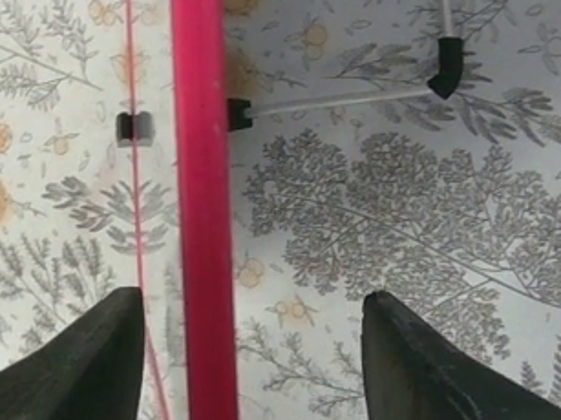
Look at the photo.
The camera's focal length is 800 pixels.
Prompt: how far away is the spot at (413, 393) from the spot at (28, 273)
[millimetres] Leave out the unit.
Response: 388

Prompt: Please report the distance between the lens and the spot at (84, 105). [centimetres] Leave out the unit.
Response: 42.6

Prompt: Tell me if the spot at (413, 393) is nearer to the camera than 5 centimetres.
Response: No

